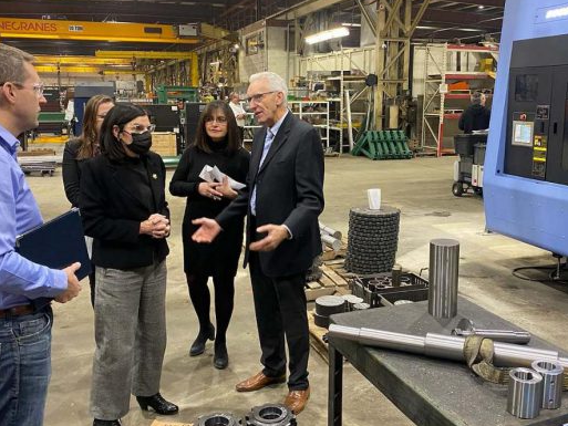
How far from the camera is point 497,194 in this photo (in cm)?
460

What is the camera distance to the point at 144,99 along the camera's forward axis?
56.7ft

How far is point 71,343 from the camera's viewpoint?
3797 millimetres

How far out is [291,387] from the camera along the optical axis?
2.88 meters

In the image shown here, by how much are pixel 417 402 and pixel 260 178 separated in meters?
1.57

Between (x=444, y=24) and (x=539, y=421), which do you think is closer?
(x=539, y=421)

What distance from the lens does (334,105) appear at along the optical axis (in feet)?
46.4

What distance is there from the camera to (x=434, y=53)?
524 inches

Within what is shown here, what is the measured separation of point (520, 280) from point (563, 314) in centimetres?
80

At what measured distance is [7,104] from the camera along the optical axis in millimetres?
1613

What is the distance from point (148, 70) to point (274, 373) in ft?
119

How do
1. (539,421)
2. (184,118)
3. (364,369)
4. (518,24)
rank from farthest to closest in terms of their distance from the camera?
(184,118) > (518,24) > (364,369) > (539,421)

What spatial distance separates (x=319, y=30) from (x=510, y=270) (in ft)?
38.0

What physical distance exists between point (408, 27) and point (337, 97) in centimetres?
237

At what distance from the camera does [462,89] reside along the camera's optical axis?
13521 mm

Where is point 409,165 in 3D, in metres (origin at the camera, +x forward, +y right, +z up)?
(12.09, 2.77, 1.05)

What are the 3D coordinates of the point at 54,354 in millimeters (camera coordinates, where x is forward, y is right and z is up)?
(3620, -1461, -905)

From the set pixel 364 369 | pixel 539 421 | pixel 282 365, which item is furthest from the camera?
pixel 282 365

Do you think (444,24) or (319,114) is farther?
(444,24)

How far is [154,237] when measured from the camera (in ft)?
8.32

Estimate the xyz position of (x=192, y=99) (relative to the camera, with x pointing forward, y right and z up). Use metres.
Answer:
(15.06, -2.48, 3.09)

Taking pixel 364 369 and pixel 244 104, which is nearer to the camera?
pixel 364 369

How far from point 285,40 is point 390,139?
5533mm
